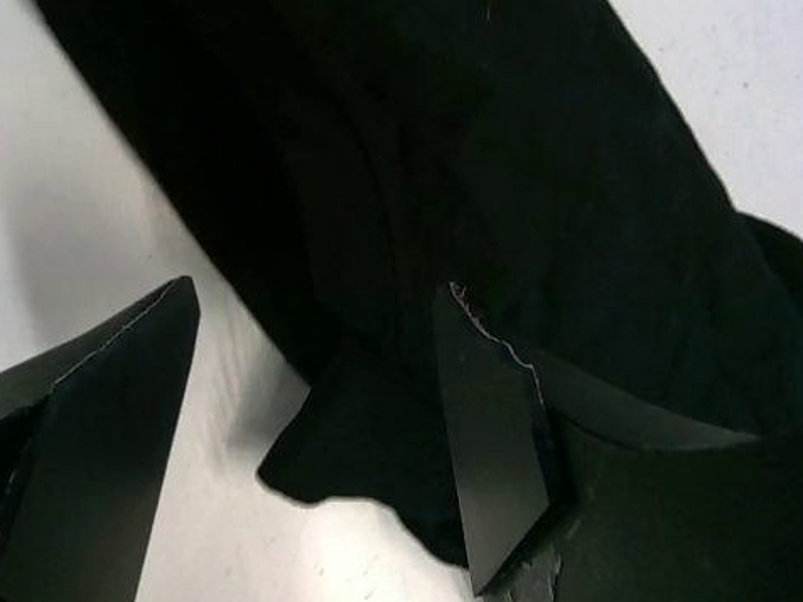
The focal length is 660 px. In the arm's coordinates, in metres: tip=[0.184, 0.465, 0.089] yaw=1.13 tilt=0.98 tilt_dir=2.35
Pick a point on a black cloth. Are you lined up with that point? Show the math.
Black cloth: pixel (338, 26)
Going straight down, the gripper lands at: (229, 276)
Offset right in the picture ~ 0.023 m
Offset up in the picture ~ 0.074 m
Picture right, in the arm's axes = (cos(yaw), sin(yaw)) = (cos(1.13), sin(1.13)) = (0.427, 0.904)
Picture up, in the arm's axes = (-sin(yaw), cos(yaw)) = (-0.904, 0.427)
Move = offset right * picture right + offset up * picture up = 0.023 * (0.427, 0.904) + 0.074 * (-0.904, 0.427) = (-0.057, 0.052) m
Target = tip + move = (0.184, 0.465) + (-0.057, 0.052) = (0.127, 0.517) m
Distance to move = sqrt((-0.057)**2 + 0.052**2) = 0.077 m
Lined up (within 0.02 m)? 0.077 >= 0.02, so no
